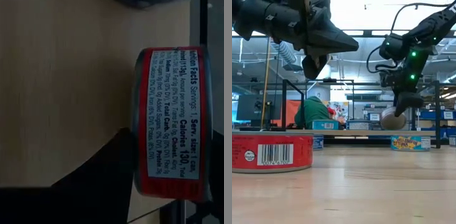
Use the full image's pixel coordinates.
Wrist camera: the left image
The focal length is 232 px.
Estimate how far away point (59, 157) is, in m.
0.140
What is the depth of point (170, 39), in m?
0.181
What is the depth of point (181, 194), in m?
0.097
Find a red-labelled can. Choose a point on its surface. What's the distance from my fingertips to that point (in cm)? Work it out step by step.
Where the fingertips would meet: pixel (166, 135), depth ≈ 10.9 cm
Red-labelled can: pixel (174, 124), depth ≈ 9.0 cm
Forward = object depth - fingertip depth = 9.0 - 10.9 = -1.9 cm
Right of the fingertips ≈ 0.2 cm
Down from the fingertips ≈ -0.8 cm
Straight-line distance = sqrt(forward^2 + right^2 + down^2) = sqrt((-1.9)^2 + 0.2^2 + (-0.8)^2) = 2.1 cm
